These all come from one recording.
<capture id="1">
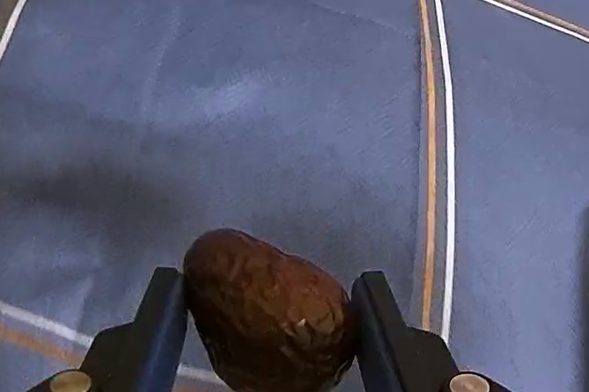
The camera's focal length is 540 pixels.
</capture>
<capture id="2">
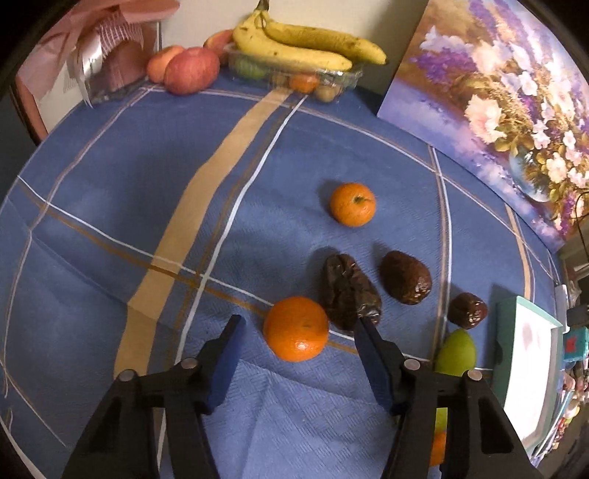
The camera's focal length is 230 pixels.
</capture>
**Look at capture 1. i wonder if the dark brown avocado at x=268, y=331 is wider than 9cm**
No.

